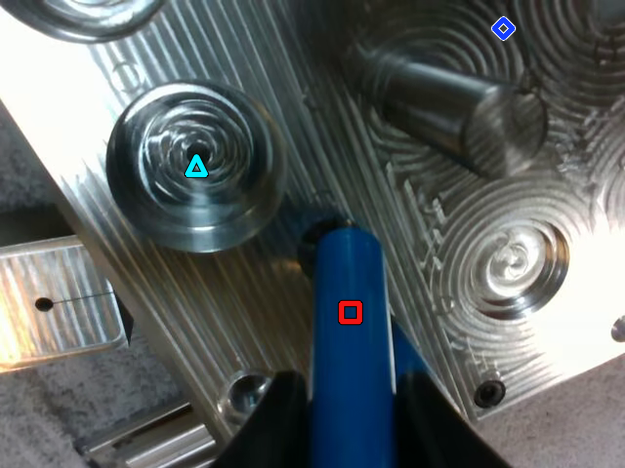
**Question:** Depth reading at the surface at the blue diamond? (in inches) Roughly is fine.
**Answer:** About 6 in

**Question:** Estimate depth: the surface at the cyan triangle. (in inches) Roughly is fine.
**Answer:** About 6 in

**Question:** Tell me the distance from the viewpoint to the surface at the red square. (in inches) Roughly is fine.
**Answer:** About 5 in

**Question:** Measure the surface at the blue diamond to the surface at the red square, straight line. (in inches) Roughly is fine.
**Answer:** About 3 in

